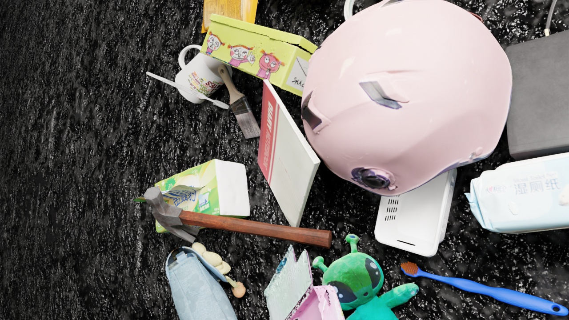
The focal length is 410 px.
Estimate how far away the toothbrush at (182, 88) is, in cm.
74.9
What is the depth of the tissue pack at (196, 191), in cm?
74.8
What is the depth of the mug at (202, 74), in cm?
81.6
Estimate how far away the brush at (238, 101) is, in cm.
75.1
